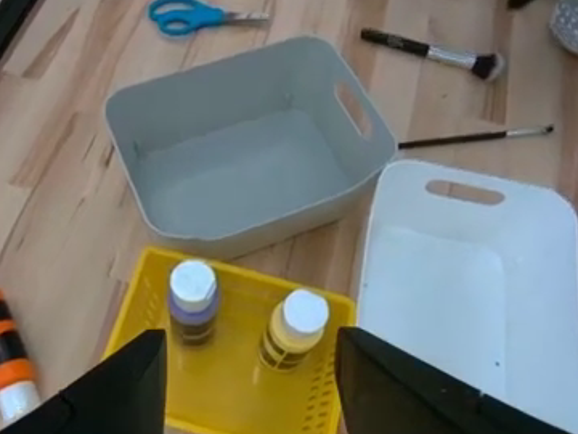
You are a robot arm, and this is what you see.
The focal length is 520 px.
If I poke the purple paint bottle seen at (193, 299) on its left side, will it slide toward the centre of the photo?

Yes

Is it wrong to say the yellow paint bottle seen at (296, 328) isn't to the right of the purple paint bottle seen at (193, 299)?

Yes

